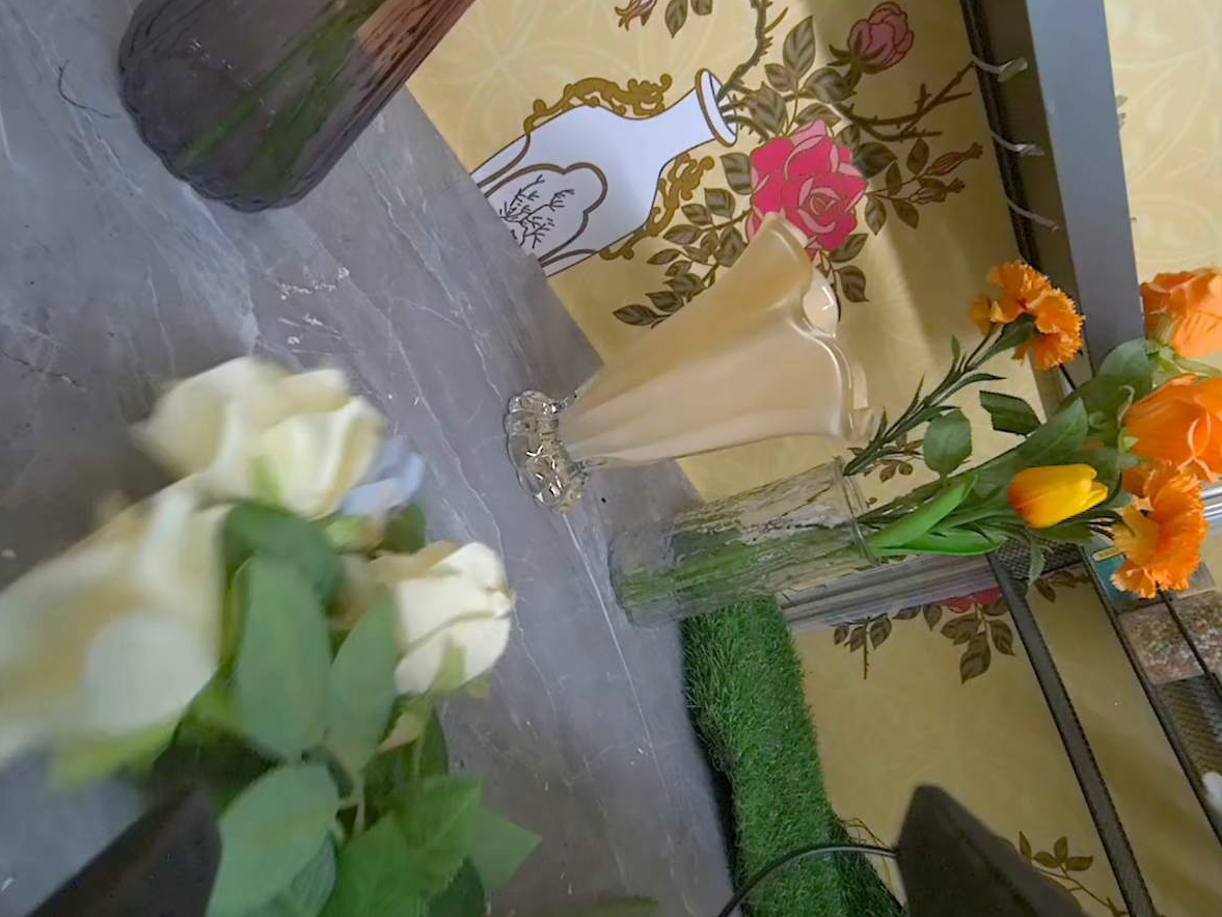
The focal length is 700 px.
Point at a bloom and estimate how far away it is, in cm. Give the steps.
Pixel: (1202, 311)
Opposite edges: (1196, 271), (1206, 354)
Size in the image = √((1206 − 1196)² + (354 − 271)²) = 84 px
Physical size ≈ 5.6 cm
Distance from the camera = focal length × physical size / size in the image = 700 × 5.6 / 84 = 46.7 cm
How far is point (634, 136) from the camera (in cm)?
60.4
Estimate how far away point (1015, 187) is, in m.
0.55
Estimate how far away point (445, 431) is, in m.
0.45
